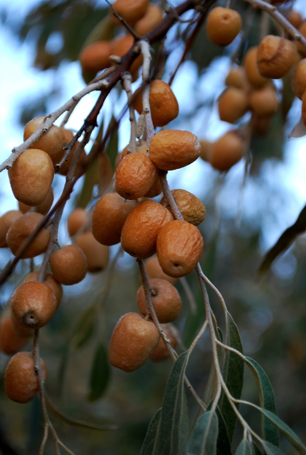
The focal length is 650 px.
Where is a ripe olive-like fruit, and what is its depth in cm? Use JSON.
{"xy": [132, 342], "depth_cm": 19.2}
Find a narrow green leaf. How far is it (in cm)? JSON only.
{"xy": [232, 374], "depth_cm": 19.9}
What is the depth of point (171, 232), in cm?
17.2
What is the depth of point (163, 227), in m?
0.177
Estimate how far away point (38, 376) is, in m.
0.203
